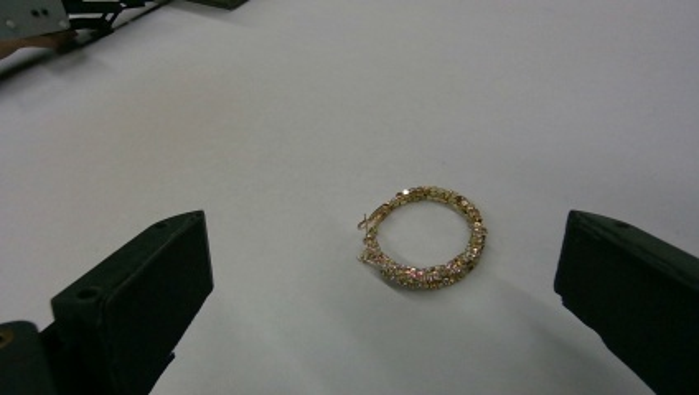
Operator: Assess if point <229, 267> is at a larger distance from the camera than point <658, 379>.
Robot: Yes
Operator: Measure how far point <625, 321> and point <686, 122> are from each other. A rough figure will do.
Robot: I get 124 mm.
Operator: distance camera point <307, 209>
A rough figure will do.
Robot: The camera is 163 mm from point <307, 209>.
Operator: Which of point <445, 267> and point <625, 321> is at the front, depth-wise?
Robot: It's point <625, 321>.
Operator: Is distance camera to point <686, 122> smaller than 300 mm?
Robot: Yes
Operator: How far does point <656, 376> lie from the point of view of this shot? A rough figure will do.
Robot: Its depth is about 65 mm.
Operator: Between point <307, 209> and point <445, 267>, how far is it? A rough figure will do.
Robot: The distance is about 67 mm.
